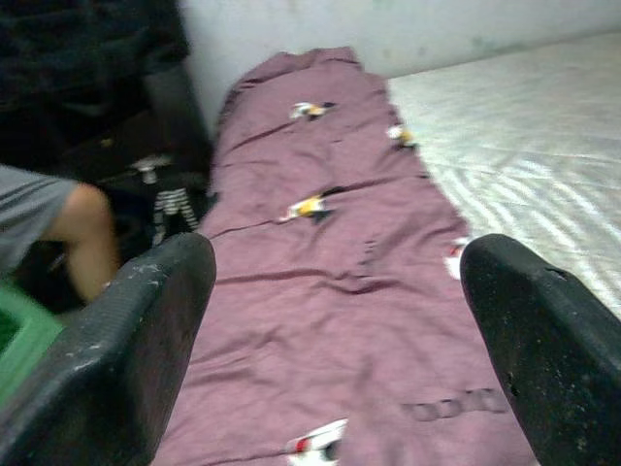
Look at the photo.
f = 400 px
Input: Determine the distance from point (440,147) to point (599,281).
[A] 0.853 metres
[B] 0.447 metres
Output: B
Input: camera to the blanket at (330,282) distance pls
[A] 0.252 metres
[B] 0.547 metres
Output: B
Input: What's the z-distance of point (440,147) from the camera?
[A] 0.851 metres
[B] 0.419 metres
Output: A
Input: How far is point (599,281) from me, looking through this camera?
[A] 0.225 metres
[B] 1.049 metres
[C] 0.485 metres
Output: C
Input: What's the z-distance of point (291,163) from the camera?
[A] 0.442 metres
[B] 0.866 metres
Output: B
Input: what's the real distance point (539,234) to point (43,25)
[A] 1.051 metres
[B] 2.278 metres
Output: A
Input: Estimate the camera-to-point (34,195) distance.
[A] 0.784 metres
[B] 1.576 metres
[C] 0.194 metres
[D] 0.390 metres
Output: A
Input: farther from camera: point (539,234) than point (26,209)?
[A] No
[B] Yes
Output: A
